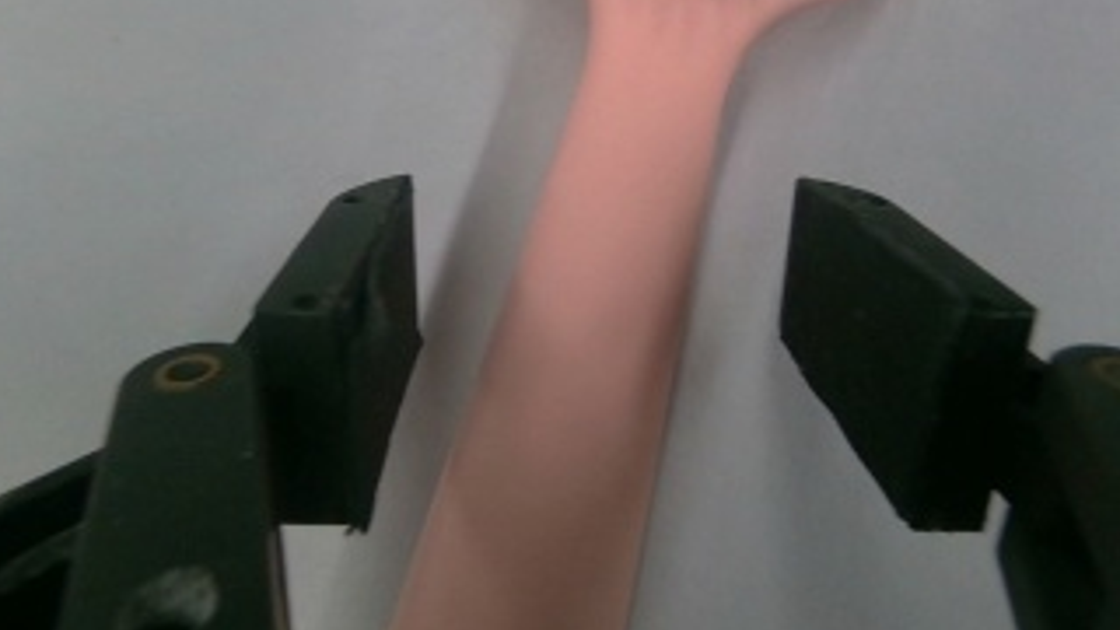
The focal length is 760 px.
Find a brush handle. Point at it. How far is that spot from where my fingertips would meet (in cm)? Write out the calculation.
Where the fingertips would meet: at (592, 237), depth ~ 11.2 cm
Brush handle: at (523, 579), depth ~ 8.5 cm
Forward = object depth - fingertip depth = 8.5 - 11.2 = -2.7 cm
Right of the fingertips ~ -1.0 cm
Down from the fingertips ~ 3.8 cm
Distance = sqrt(forward**2 + right**2 + down**2) = sqrt((-2.7)**2 + (-1.0)**2 + 3.8**2) = 4.8 cm
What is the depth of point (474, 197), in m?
0.128
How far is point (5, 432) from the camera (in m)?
0.124
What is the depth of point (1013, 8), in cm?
13.1
